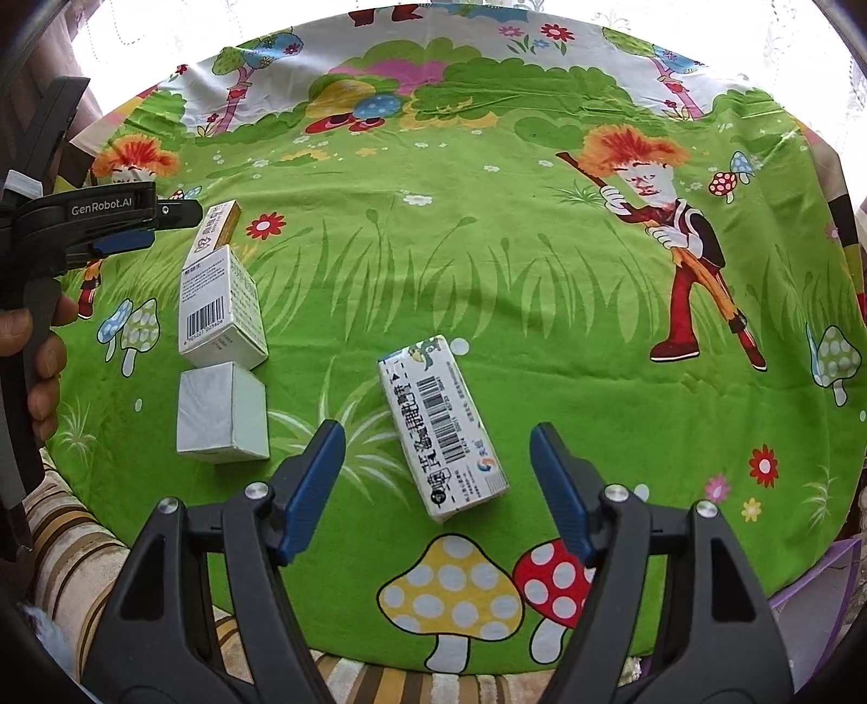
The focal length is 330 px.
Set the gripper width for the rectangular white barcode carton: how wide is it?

Roughly 33 millimetres.

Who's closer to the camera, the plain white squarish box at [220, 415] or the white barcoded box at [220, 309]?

The plain white squarish box.

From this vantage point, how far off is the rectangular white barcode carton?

Roughly 128 millimetres.

